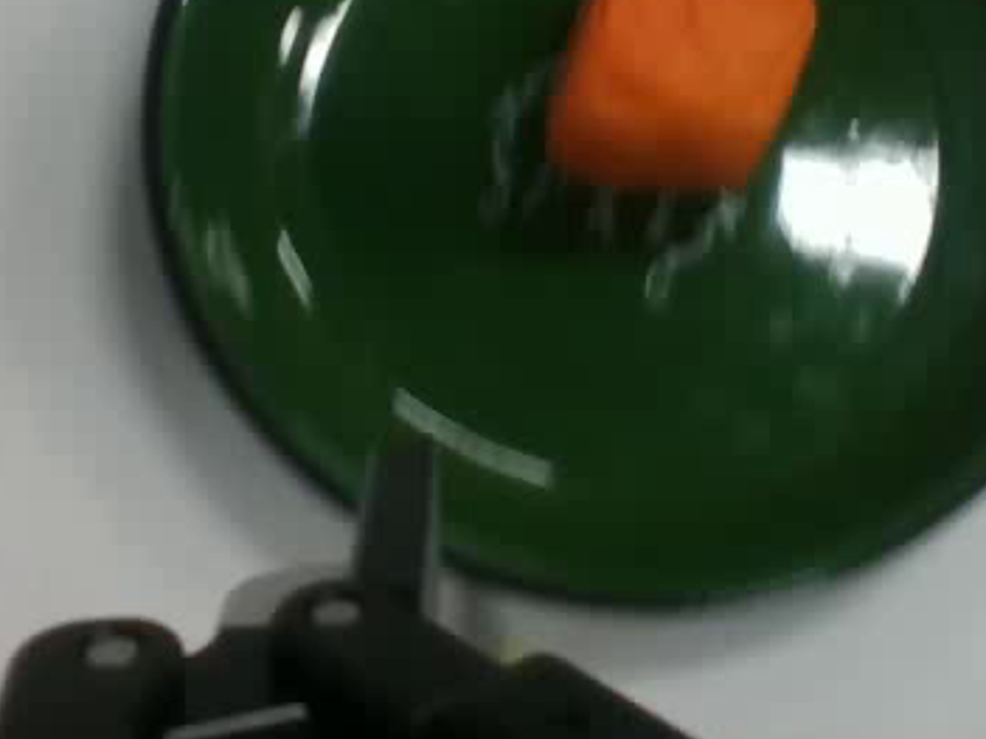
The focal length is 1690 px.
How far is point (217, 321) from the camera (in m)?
0.364
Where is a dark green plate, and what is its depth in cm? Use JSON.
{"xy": [686, 397], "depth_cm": 38.3}
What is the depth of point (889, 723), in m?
0.368
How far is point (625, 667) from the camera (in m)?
0.371
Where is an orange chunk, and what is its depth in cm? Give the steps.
Location: (695, 32)
Edges: (578, 19), (790, 95)
Span in pixels = sqrt((790 - 578)**2 + (95 - 19)**2) = 225 px
Real span ~ 4.8 cm
Distance from the camera = focal length * real span / span in pixels = 1690 * 4.8 / 225 = 36.1 cm
